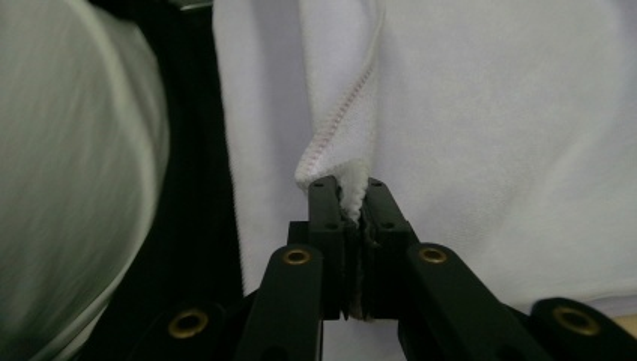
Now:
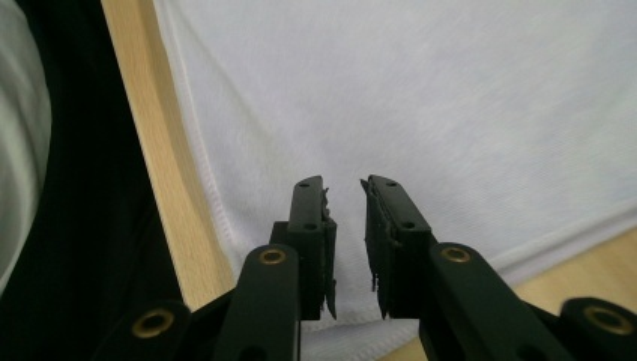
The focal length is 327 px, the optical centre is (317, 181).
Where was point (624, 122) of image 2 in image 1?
out of view
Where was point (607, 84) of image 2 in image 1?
out of view
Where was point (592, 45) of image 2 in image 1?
out of view
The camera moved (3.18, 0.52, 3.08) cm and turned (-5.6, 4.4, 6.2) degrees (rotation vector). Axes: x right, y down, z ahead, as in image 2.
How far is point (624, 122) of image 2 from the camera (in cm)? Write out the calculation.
Match in image 1: out of view, so can't triangulate
Depth ≈ 18.4 cm
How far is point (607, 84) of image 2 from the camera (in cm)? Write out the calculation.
Match in image 1: out of view, so can't triangulate
Depth ≈ 19.5 cm
